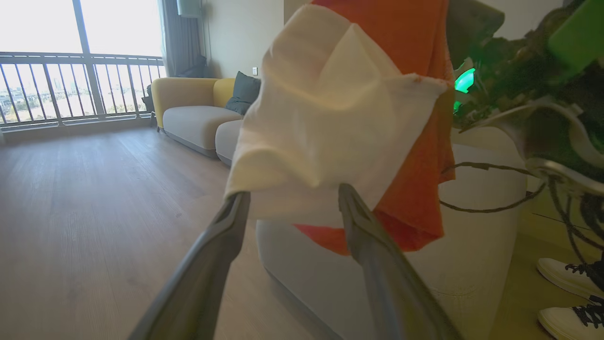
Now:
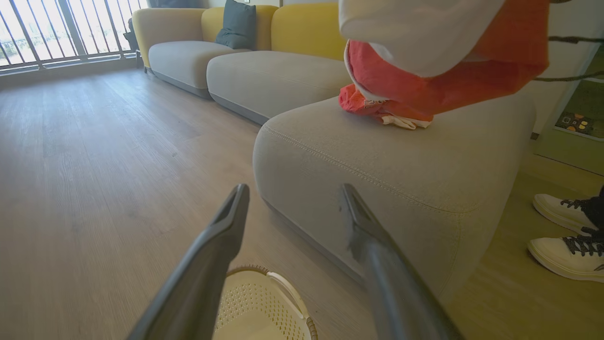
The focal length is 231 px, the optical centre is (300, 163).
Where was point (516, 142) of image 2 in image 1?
[508, 212]
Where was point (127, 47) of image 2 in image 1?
[144, 108]
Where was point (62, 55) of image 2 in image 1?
[82, 113]
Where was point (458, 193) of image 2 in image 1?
[454, 271]
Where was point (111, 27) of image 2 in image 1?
[131, 92]
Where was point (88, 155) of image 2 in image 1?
[93, 214]
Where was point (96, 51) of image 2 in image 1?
[114, 111]
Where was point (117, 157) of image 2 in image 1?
[122, 217]
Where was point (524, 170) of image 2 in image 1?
[525, 232]
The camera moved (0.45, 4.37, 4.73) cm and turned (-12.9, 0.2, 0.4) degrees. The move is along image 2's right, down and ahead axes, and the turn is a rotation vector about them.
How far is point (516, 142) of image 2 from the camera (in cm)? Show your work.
Match in image 1: (508, 212)
Lens distortion: too large to triangulate
Estimated depth ~ 56.3 cm
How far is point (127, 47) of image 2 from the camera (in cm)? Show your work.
Match in image 1: (144, 108)
Lens distortion: small
Without the rotation = (144, 108) rotated by (12.9, -0.2, -0.4) degrees = (129, 50)
Disparity in y = 50 - 47 = 3 px, too small to triangulate
Estimated depth ~ 275.5 cm
